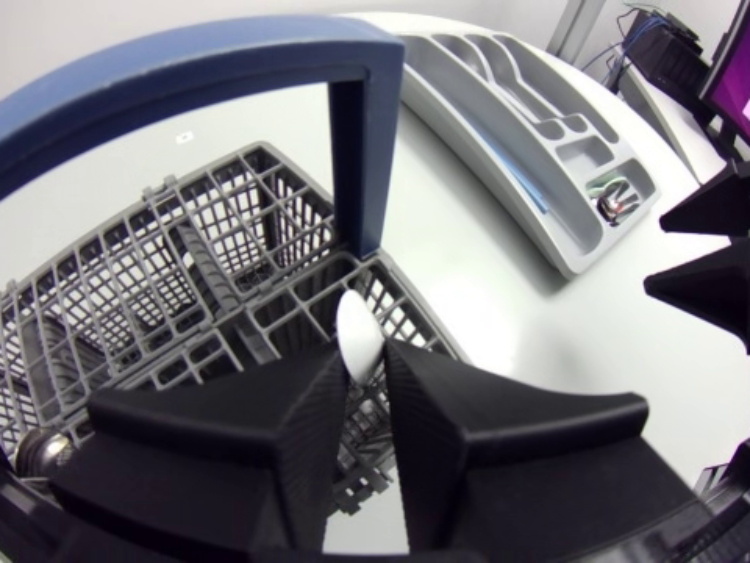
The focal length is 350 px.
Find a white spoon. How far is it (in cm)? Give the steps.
Location: (357, 332)
Opposite edges: (345, 293), (372, 373)
Size in the image = sqrt((372 - 345)^2 + (373 - 293)^2) = 84 px
True size ≈ 2.5 cm
Depth = focal length * true size / size in the image = 350 * 2.5 / 84 = 10.4 cm
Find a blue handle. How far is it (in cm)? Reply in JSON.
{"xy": [358, 127], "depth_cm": 8.1}
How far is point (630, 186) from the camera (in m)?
0.393
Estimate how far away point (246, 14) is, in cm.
47.5
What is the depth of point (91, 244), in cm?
12.3
